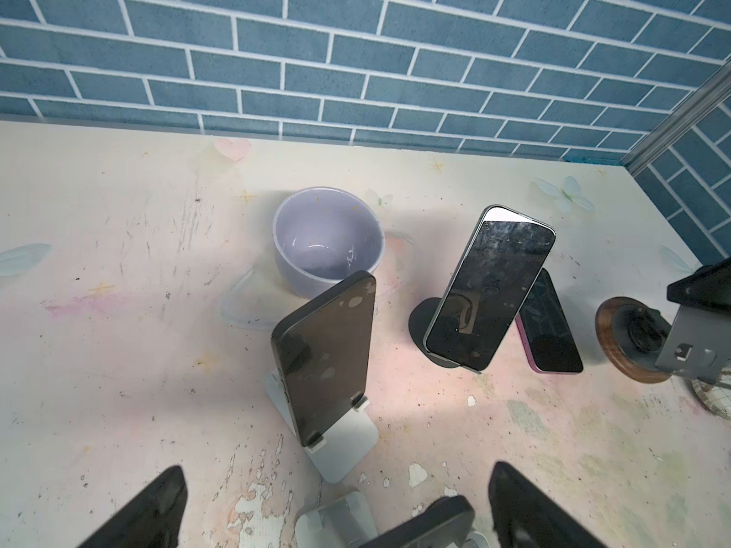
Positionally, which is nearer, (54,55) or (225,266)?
(225,266)

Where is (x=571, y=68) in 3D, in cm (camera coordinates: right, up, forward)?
(32.4, 30.3, 55.6)

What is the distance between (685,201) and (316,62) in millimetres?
745

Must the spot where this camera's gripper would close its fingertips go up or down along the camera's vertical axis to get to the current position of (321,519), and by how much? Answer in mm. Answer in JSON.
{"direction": "down", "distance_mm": 141}

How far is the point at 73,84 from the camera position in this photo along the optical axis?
1.316 ft

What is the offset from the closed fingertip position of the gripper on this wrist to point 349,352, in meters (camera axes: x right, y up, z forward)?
(-0.002, 0.007, 0.121)

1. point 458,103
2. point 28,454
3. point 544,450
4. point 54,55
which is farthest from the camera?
point 458,103

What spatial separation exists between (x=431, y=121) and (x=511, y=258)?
36.0 cm

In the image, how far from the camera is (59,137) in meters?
0.386

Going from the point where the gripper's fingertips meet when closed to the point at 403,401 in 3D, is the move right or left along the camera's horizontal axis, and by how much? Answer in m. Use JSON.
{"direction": "right", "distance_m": 0.049}

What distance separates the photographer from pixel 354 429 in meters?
0.287

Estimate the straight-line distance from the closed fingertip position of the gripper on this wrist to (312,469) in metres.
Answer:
0.212

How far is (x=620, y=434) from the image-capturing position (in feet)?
1.245

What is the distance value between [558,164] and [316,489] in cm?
69.9

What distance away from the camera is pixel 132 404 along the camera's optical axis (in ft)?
0.830

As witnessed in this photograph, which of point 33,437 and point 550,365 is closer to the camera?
point 33,437

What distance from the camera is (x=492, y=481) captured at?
8.9 cm

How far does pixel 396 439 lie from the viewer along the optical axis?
11.94 inches

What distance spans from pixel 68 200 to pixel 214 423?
1.026 ft

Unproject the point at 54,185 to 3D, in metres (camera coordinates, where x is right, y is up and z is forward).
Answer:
(-0.379, 0.101, 0.348)

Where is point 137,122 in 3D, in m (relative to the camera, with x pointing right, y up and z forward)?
(-0.352, 0.217, 0.459)

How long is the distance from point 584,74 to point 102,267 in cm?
75.1

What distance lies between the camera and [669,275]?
569 mm

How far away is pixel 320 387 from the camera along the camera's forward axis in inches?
8.13

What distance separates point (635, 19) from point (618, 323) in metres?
0.431

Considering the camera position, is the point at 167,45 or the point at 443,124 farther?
the point at 443,124

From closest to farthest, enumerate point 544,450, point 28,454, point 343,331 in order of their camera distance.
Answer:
point 343,331
point 28,454
point 544,450
